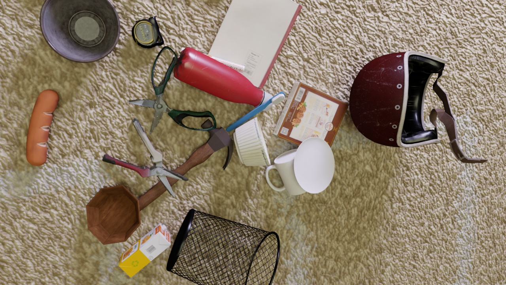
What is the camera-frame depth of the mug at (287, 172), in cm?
89.8
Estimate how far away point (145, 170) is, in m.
0.812
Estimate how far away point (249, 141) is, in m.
0.812
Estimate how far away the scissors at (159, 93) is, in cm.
81.5
